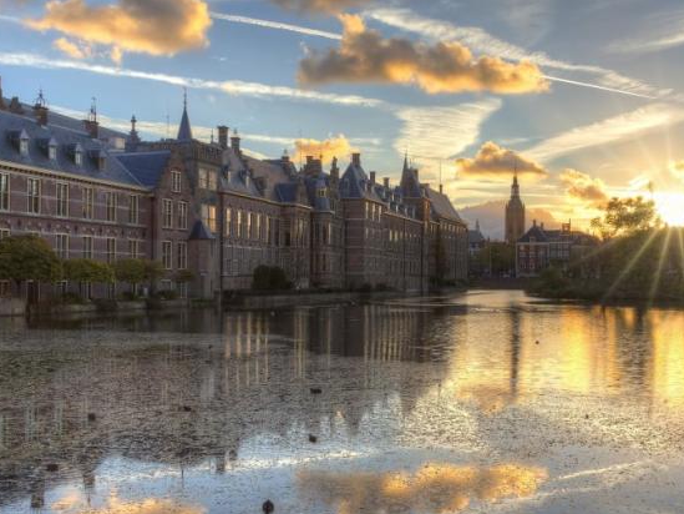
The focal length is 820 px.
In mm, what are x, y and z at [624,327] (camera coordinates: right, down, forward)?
(14472, 3616, 41987)

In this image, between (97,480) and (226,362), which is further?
(226,362)

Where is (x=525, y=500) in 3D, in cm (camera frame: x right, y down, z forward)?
(222, 295, 987)

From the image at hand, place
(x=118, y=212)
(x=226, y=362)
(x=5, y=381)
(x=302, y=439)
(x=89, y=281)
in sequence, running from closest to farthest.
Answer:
(x=302, y=439)
(x=5, y=381)
(x=226, y=362)
(x=89, y=281)
(x=118, y=212)

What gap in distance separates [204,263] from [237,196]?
11744 mm

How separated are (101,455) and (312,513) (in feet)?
13.5

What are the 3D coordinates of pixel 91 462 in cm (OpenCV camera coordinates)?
(-357, 293, 1155)

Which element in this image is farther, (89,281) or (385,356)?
(89,281)

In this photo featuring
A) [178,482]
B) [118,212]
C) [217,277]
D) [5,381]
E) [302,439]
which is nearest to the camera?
[178,482]

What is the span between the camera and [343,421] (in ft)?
48.7

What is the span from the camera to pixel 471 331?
125 ft

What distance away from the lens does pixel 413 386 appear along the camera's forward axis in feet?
63.6

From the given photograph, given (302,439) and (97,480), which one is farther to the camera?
(302,439)

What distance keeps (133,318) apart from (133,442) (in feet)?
117

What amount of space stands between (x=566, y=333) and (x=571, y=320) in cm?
1170

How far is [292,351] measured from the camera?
27.8 metres

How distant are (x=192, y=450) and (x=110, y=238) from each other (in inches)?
2034

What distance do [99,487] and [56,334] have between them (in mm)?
24933

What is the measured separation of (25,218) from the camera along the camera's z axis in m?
53.0

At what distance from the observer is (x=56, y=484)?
10.4 metres

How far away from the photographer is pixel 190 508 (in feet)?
30.9

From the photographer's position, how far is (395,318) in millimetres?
48698

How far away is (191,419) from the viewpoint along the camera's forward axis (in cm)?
1472
